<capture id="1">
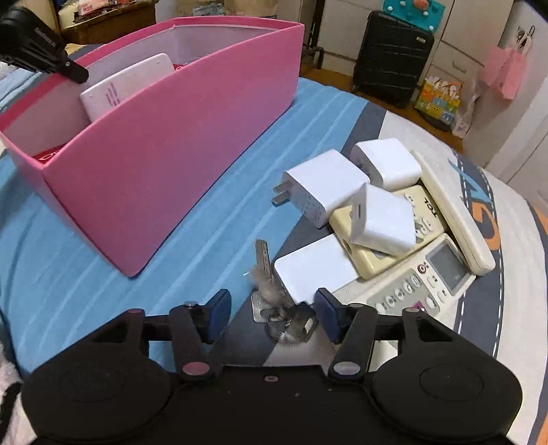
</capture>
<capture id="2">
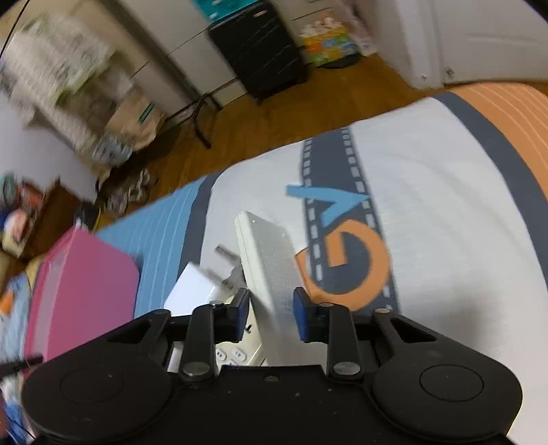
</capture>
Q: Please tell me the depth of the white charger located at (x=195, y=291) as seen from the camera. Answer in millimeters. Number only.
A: 206
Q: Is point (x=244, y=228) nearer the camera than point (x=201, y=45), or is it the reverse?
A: point (x=244, y=228)
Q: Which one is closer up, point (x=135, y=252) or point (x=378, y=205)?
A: point (x=378, y=205)
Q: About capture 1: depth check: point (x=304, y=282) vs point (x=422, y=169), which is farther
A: point (x=422, y=169)
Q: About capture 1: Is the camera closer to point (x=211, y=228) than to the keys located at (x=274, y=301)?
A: no
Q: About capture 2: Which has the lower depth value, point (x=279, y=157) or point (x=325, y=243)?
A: point (x=325, y=243)
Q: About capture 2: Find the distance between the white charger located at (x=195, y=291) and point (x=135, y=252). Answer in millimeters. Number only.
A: 193
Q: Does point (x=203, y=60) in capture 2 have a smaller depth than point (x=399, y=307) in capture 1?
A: no
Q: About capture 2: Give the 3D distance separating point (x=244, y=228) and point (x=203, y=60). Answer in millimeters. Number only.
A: 1475
